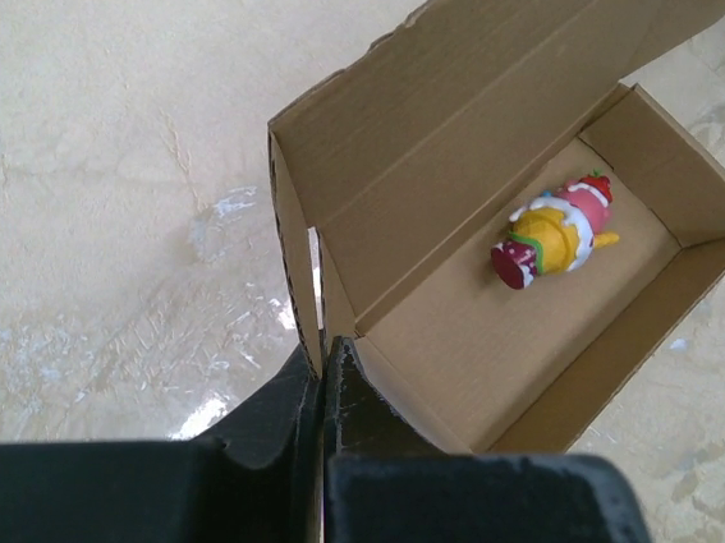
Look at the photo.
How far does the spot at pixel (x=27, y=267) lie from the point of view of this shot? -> 24.9 cm.
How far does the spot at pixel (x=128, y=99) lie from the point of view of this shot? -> 26.9 cm.
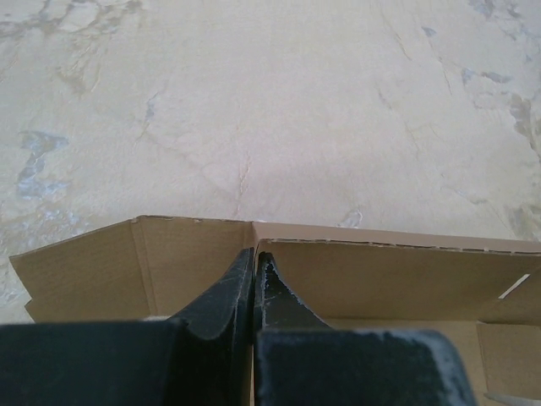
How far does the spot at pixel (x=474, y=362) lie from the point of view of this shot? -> 23.5 cm.
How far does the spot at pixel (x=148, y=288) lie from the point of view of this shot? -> 18.0 cm.
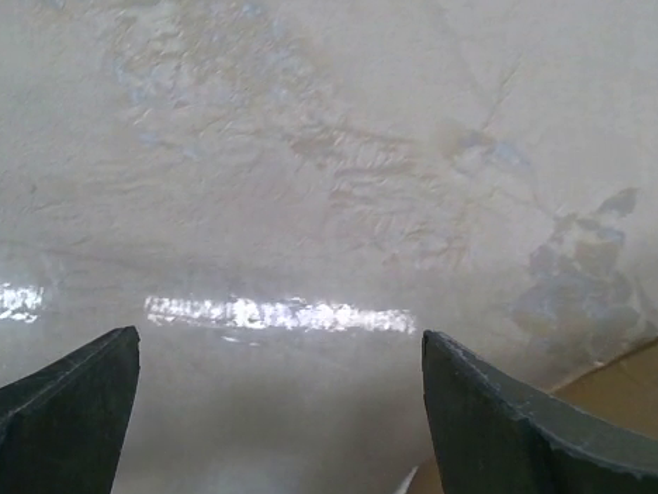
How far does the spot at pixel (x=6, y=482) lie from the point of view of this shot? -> 8.0 cm.
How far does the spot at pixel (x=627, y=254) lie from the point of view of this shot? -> 29.7 cm.
